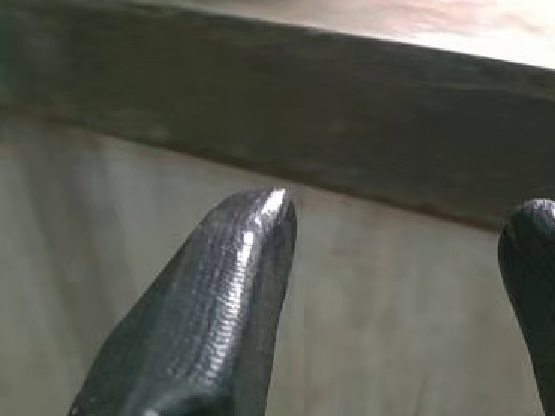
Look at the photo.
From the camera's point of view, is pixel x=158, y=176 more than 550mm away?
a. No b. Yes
a.

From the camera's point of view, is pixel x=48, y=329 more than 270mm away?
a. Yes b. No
a.

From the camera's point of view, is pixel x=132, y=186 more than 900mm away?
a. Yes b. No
b.

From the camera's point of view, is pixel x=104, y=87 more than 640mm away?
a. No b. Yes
a.

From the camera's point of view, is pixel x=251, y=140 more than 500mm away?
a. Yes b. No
b.

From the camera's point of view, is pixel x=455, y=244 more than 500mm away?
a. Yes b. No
b.

